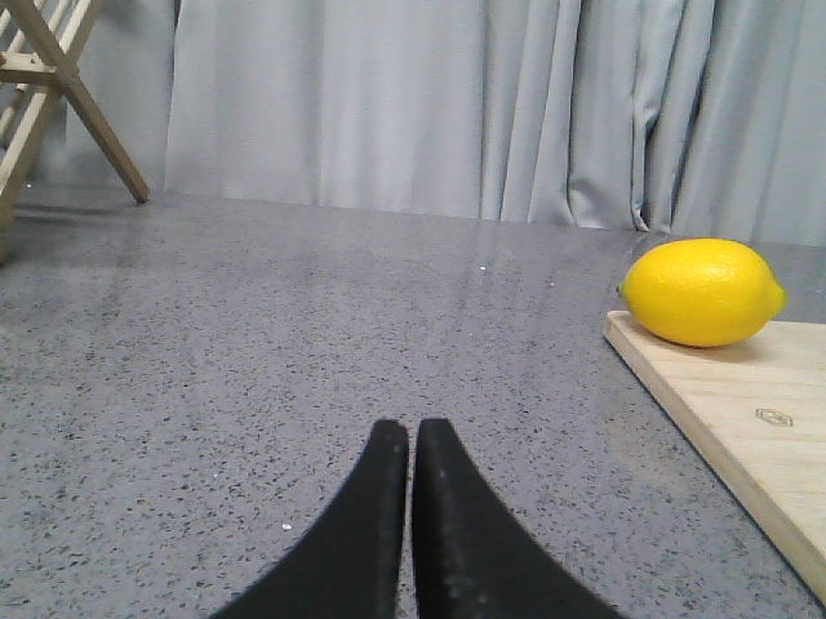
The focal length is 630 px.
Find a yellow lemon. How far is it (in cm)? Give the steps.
Position in the image: (695, 290)
Opposite edges: (702, 239), (702, 346)
Size in pixels = 346 - 239 = 107 px
True size ~ 6.4 cm
Depth = focal length * true size / size in pixels = 630 * 6.4 / 107 = 37.7 cm
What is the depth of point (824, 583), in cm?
22.7
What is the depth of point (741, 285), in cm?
36.2
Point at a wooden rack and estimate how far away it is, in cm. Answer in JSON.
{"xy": [39, 63], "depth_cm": 52.5}
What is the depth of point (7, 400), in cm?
31.0
